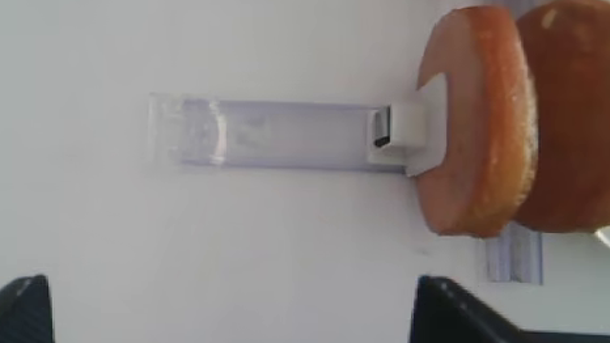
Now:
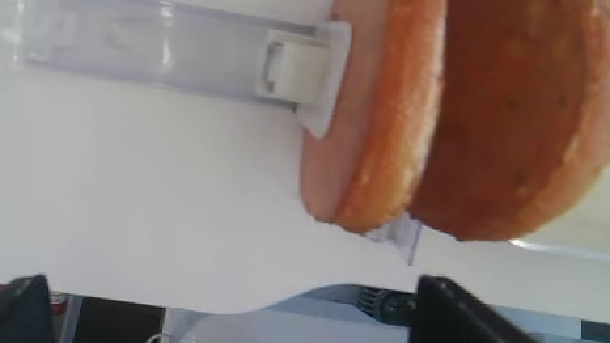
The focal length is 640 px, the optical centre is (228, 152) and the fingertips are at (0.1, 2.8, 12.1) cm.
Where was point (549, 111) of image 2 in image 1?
out of view
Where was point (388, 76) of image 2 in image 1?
[490, 77]
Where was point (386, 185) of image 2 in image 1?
[513, 161]
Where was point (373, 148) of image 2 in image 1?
[495, 133]
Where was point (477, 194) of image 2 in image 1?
[586, 178]
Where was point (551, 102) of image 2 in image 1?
out of view
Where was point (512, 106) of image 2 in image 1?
[590, 103]
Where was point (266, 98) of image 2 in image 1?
[376, 168]
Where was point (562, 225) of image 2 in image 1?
out of view
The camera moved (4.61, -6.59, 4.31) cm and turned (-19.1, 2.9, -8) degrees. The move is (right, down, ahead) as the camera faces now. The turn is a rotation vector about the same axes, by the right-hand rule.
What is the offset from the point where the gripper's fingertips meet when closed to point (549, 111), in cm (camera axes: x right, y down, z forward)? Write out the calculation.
Match in image 1: out of view, so can't triangulate
Estimated depth: about 17.5 cm
Right of the camera = (x - centre x) * depth / focal length = (549 - 228) * 17.5 / 640 = 8.8 cm
Down from the camera = (y - centre y) * depth / focal length = (111 - 152) * 17.5 / 640 = -1.1 cm
Offset = (right, down, depth) - fingertips = (8.8, -1.1, 17.5) - (0.1, 2.8, 12.1) = (8.7, -3.9, 5.4) cm
Would closing now pinch that exact spot? no
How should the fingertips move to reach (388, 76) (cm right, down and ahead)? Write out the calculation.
Match in image 1: (490, 77)
Lens distortion: small
Corrected for the turn = (490, 77) rotated by (19.1, -2.9, 8) degrees = (498, -112)
Parallax in y = -112 - 76 = -188 px
Pixels from centre = -112 - 152 = -264 px
Depth = (focal length * move down - pixels from centre * move ahead) / parallax = (640 * (-6.59) - (-264) * 4.31) / (-188) = (-4217.6 - (-1137.84)) / (-188) = -3079.76 / (-188) = 16.4 cm
Right of the camera = (x - centre x) * depth / focal length = (388 - 228) * 16.4 / 640 = 4.1 cm
Down from the camera = (y - centre y) * depth / focal length = (76 - 152) * 16.4 / 640 = -1.9 cm
Offset = (right, down, depth) - fingertips = (4.1, -1.9, 16.4) - (0.1, 2.8, 12.1) = (4.0, -4.7, 4.3) cm
Would closing now pinch that exact spot? no
